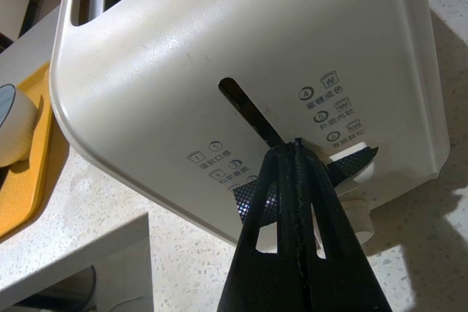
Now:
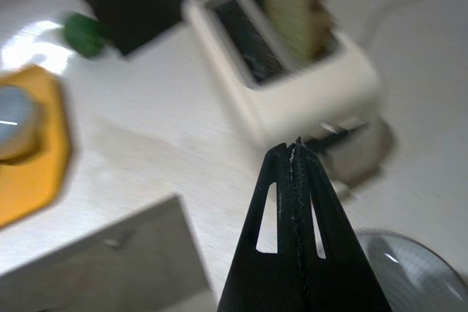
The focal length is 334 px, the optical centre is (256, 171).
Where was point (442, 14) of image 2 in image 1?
out of view
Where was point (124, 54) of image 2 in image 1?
hidden
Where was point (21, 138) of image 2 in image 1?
[2, 143]
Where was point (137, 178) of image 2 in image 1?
[109, 189]
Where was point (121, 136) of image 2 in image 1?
hidden
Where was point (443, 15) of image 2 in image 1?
out of view
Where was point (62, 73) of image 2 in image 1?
hidden
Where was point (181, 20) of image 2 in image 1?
out of view
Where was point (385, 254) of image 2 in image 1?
out of view
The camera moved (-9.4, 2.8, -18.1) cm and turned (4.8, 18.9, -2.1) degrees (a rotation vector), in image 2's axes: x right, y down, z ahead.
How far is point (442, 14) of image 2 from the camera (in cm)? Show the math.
Match in image 1: out of view, so can't triangulate
Estimated depth ≈ 50.0 cm
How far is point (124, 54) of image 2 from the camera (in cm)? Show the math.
Match in image 1: hidden, so can't triangulate
Estimated depth ≈ 57.9 cm
